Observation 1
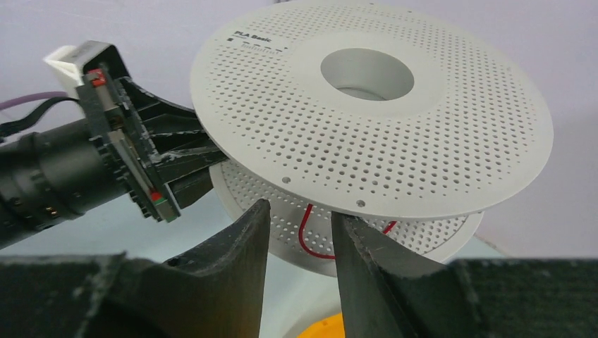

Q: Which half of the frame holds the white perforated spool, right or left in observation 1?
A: Right.
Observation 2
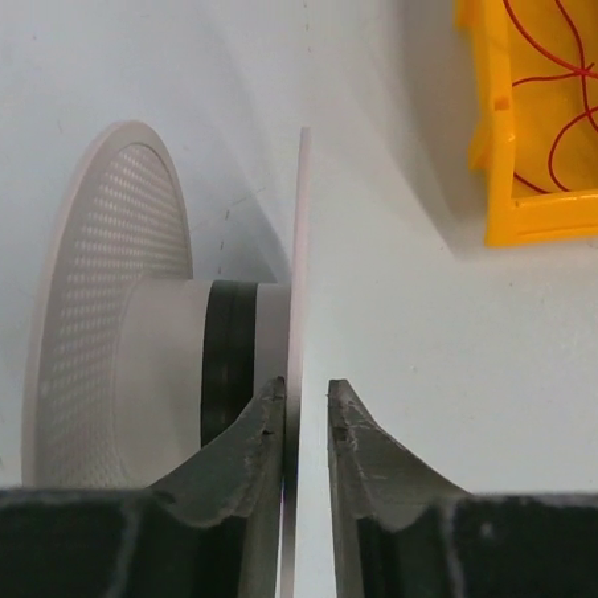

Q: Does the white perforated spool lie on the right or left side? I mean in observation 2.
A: Left.
